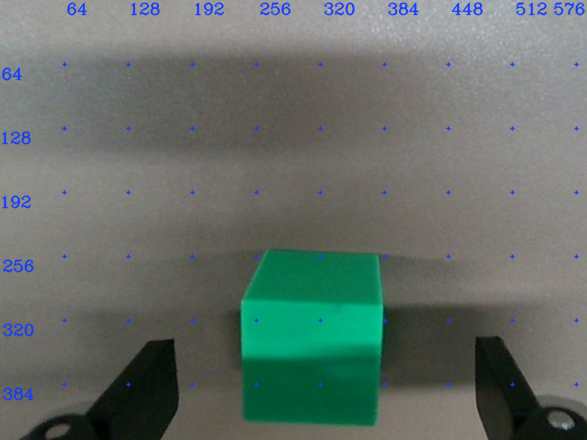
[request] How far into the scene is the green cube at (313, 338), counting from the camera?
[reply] 12.5 cm
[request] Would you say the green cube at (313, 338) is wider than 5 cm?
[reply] no
